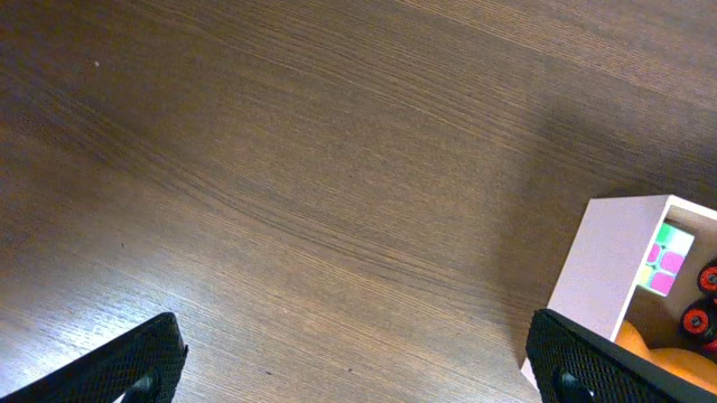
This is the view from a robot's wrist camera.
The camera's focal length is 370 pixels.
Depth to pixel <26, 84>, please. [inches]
15.9 in.
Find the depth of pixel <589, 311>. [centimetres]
29.7 cm.
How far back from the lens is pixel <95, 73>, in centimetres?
40.0 cm.
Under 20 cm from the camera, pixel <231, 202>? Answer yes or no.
No.
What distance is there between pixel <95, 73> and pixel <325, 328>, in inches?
14.8 in.
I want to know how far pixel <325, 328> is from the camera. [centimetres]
37.5 cm.
